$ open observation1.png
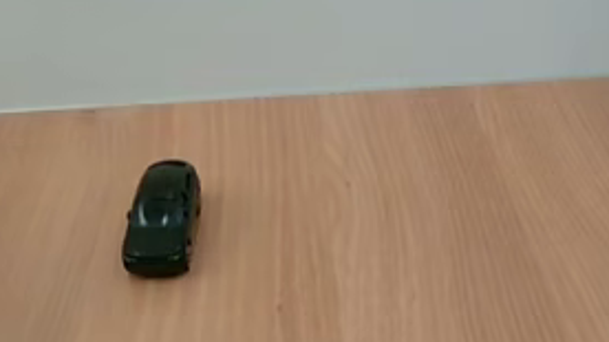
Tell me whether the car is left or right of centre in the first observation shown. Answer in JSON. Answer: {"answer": "left"}
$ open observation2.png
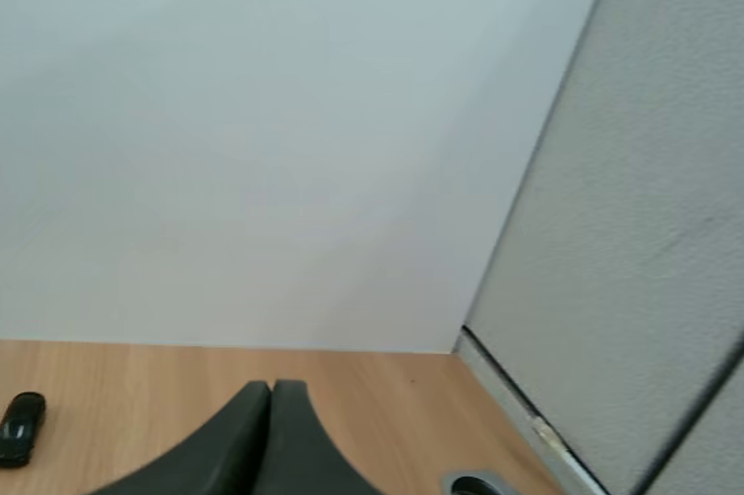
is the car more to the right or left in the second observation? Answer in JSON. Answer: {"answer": "left"}
